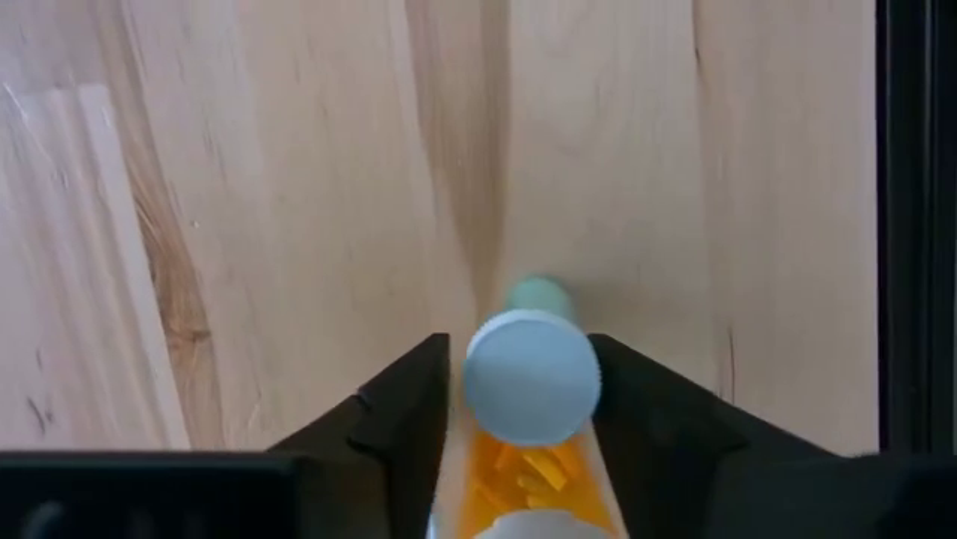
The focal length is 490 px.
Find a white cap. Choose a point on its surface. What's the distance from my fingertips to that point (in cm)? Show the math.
Where the fingertips would meet: at (526, 358), depth ≈ 11.0 cm
White cap: at (533, 376), depth ≈ 8.4 cm
Ahead = object depth − fingertip depth = 8.4 − 11.0 = -2.6 cm
Right of the fingertips ≈ -0.1 cm
Down from the fingertips ≈ -0.1 cm
Distance = √(ahead² + right² + down²) = √((-2.6)² + (-0.1)² + (-0.1)²) = 2.6 cm
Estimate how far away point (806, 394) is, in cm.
15.8
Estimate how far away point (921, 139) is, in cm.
14.5
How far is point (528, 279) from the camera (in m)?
0.154
